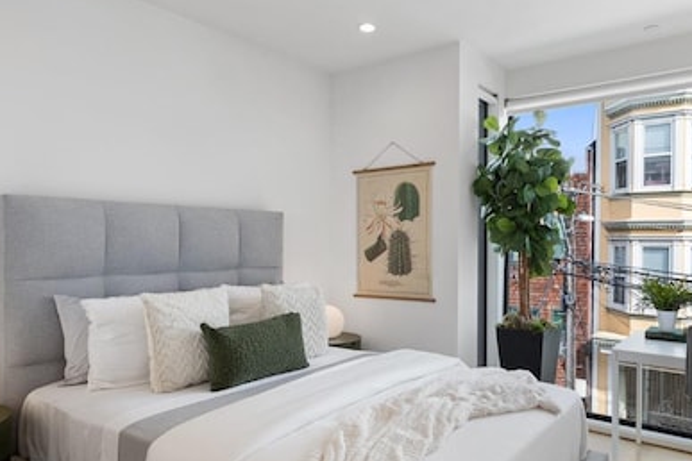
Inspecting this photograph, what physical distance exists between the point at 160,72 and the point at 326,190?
5.15 ft

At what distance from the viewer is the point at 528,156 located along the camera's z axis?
3549 mm

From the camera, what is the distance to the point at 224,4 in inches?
123

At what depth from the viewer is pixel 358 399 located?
2.10 m

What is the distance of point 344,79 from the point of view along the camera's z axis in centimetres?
423

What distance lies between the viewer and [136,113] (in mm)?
3046

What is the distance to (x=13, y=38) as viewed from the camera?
259 cm

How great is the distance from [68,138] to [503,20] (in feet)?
8.58

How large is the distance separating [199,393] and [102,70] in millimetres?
1835

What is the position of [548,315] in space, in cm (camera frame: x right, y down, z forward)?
(158, 66, 393)

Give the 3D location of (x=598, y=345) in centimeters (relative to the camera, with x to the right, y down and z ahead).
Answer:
(193, 88, 382)

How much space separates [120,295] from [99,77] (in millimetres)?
1183

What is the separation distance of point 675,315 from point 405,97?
7.75 feet

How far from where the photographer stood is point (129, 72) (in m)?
3.02

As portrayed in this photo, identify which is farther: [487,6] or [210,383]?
[487,6]

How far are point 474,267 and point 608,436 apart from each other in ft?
4.88

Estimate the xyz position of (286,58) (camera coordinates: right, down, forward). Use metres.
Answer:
(-0.43, -1.28, 3.94)

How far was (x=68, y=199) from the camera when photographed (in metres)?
2.63

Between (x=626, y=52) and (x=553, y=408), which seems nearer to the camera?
(x=553, y=408)

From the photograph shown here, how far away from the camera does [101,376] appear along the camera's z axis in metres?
2.36

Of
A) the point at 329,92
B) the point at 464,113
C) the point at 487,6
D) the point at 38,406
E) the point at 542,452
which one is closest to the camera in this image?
the point at 542,452

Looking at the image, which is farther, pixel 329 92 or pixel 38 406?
pixel 329 92

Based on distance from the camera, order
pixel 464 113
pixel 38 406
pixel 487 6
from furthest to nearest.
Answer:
1. pixel 464 113
2. pixel 487 6
3. pixel 38 406
